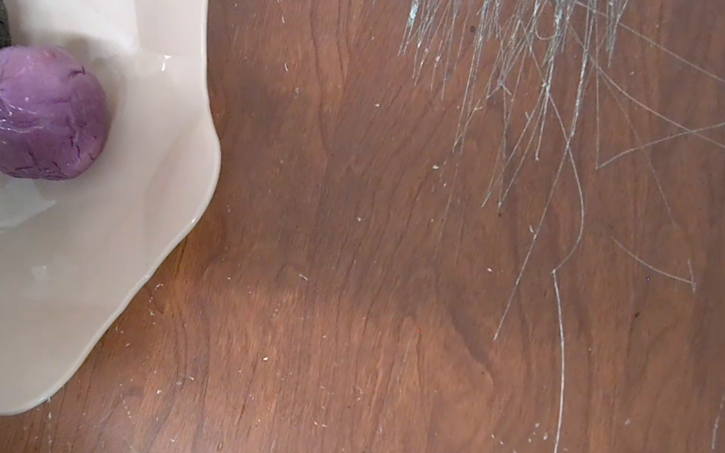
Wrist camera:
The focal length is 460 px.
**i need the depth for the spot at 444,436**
The spot at 444,436 sits about 23.8 cm away.

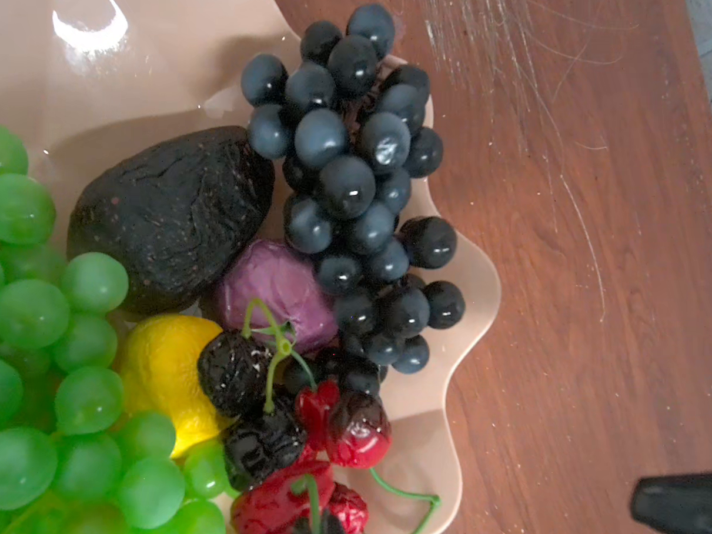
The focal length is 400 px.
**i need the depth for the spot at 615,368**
The spot at 615,368 sits about 35.0 cm away.

